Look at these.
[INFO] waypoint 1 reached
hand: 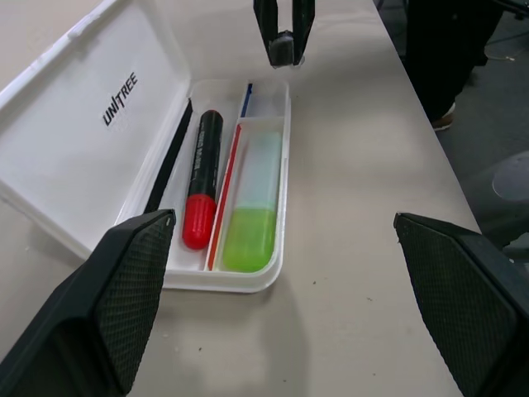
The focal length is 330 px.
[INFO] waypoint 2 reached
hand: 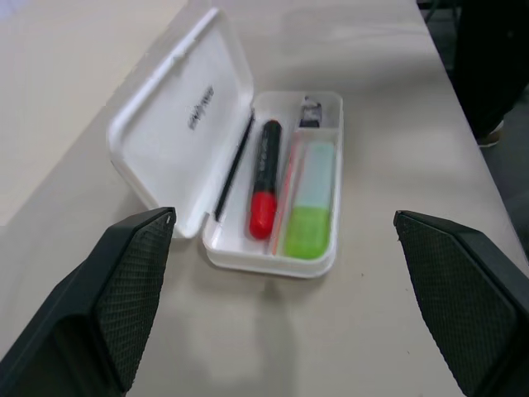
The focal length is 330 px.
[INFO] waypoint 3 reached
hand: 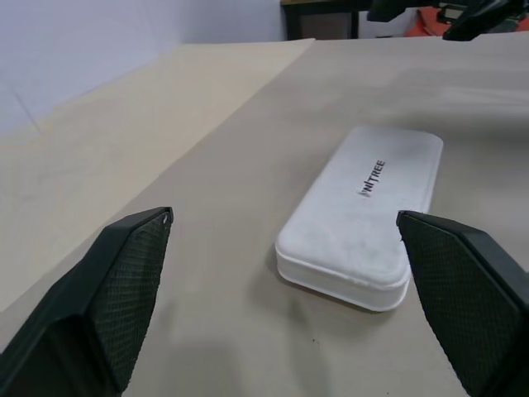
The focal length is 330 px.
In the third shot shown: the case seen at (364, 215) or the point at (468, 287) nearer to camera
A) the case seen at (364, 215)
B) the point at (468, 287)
B)
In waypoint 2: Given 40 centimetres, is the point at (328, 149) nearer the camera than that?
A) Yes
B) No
A)
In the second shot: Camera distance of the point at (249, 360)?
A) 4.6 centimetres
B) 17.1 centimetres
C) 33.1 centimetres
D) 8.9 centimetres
B)
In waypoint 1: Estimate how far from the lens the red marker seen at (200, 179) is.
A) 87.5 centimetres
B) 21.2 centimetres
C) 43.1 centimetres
B)
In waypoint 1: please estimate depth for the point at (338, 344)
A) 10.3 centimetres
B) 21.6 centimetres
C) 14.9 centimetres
C)
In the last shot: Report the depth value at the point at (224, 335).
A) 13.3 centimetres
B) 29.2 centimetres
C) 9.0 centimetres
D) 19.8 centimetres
D)
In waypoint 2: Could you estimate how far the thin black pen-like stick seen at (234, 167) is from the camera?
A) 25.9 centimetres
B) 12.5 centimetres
A)
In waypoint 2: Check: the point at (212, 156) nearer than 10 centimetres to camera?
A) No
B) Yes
A)
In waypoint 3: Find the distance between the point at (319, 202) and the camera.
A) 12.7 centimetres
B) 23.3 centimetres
B)
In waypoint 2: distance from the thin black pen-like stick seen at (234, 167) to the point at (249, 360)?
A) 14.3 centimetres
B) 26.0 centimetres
A)
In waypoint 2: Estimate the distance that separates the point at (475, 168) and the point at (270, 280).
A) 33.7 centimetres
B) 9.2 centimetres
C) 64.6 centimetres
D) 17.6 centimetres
D)
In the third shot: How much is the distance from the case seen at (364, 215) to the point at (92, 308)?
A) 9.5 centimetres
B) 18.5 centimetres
B)
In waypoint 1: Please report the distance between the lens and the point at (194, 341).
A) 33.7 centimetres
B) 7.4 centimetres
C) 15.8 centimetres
C)
